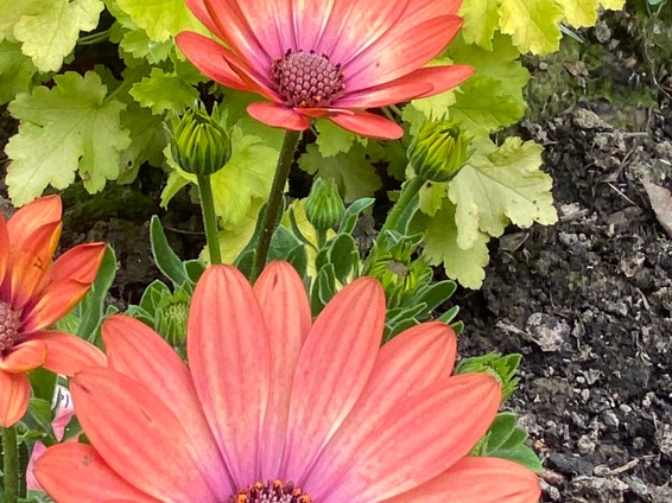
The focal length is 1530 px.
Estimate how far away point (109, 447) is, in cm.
19.4
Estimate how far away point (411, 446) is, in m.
0.21
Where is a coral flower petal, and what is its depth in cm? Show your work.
Location: (230, 365)
Edge pixels: (219, 266), (242, 486)
Size in the image = sqrt((242 - 219)^2 + (486 - 266)^2) = 221 px
Real size ≈ 3.1 cm
Distance = focal length * real size / size in the image = 1530 * 3.1 / 221 = 21.5 cm
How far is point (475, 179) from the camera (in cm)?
39.7
